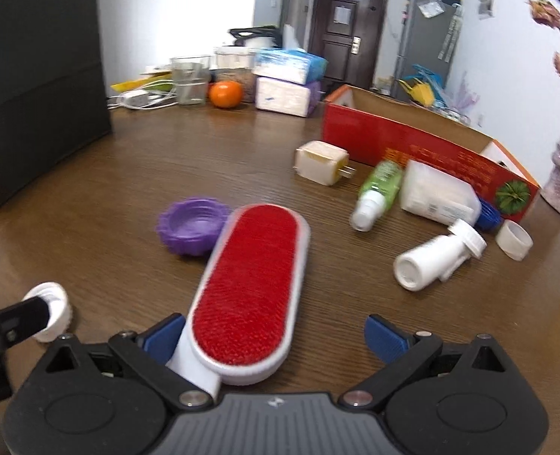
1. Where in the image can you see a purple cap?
(191, 231)
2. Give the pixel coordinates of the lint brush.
(248, 283)
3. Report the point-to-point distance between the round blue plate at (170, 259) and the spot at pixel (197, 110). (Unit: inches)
Not in frame.
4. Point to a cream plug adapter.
(321, 162)
